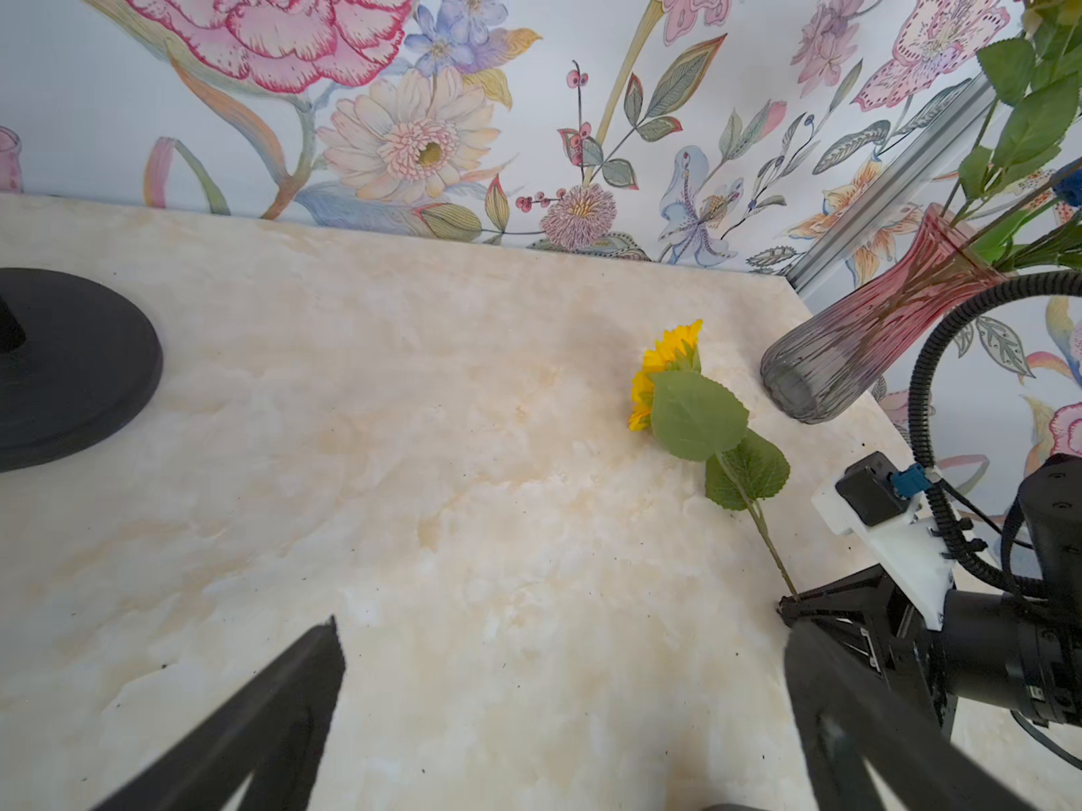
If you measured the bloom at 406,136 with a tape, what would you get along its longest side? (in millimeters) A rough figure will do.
Roughly 132 mm
